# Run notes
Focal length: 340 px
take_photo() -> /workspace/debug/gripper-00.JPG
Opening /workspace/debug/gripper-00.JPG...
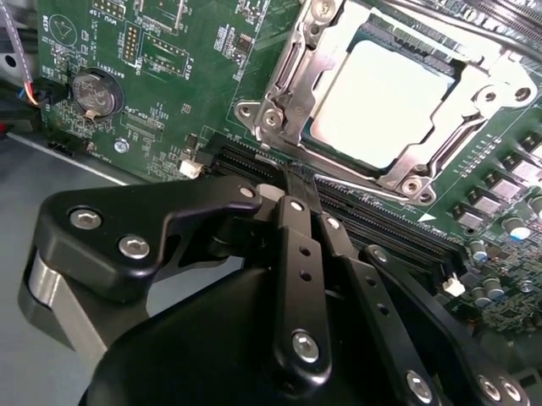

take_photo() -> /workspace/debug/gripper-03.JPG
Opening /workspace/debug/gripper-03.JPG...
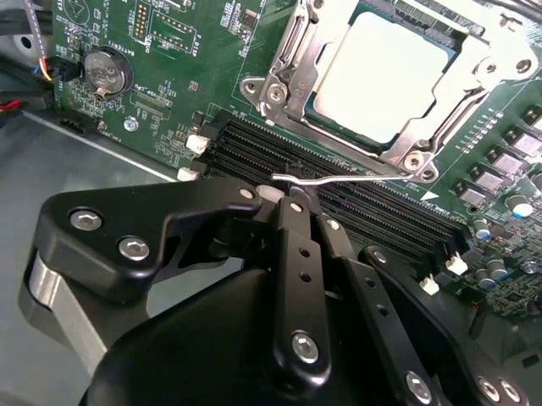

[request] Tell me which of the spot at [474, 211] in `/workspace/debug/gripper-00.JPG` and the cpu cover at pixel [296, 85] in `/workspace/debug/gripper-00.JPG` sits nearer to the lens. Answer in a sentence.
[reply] The spot at [474, 211] in `/workspace/debug/gripper-00.JPG` and the cpu cover at pixel [296, 85] in `/workspace/debug/gripper-00.JPG` differ in depth, and the closer of them is the cpu cover at pixel [296, 85] in `/workspace/debug/gripper-00.JPG`.
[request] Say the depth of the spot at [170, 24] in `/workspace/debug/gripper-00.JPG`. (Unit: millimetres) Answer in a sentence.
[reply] The image puts the spot at [170, 24] in `/workspace/debug/gripper-00.JPG` at a depth of 133 millimeters.
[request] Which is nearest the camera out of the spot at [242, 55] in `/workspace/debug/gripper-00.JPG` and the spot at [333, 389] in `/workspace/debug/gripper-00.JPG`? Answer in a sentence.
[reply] Between the spot at [242, 55] in `/workspace/debug/gripper-00.JPG` and the spot at [333, 389] in `/workspace/debug/gripper-00.JPG`, the one more in the foreground is the spot at [333, 389] in `/workspace/debug/gripper-00.JPG`.
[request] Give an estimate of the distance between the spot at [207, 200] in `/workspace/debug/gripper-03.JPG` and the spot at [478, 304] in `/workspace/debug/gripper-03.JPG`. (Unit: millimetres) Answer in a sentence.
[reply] Measured point to point, the spot at [207, 200] in `/workspace/debug/gripper-03.JPG` and the spot at [478, 304] in `/workspace/debug/gripper-03.JPG` are 174 millimeters apart.
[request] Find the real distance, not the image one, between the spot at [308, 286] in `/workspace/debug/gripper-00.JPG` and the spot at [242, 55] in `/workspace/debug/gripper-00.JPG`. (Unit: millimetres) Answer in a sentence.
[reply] Going straight from the spot at [308, 286] in `/workspace/debug/gripper-00.JPG` to the spot at [242, 55] in `/workspace/debug/gripper-00.JPG` covers 99 millimeters.
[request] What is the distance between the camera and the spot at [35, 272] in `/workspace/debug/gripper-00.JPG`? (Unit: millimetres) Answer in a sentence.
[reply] Looking through the camera, the spot at [35, 272] in `/workspace/debug/gripper-00.JPG` is about 75 millimeters away.
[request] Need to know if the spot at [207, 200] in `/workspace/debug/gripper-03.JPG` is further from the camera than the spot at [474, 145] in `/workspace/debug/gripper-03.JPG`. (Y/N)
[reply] N.
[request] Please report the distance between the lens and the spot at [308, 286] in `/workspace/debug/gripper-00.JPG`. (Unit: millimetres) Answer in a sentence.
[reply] From where the picture was taken, the spot at [308, 286] in `/workspace/debug/gripper-00.JPG` is about 81 millimeters away.
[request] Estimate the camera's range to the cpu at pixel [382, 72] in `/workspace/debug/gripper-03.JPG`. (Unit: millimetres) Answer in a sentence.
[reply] The depth of the cpu at pixel [382, 72] in `/workspace/debug/gripper-03.JPG` is 131 millimeters.
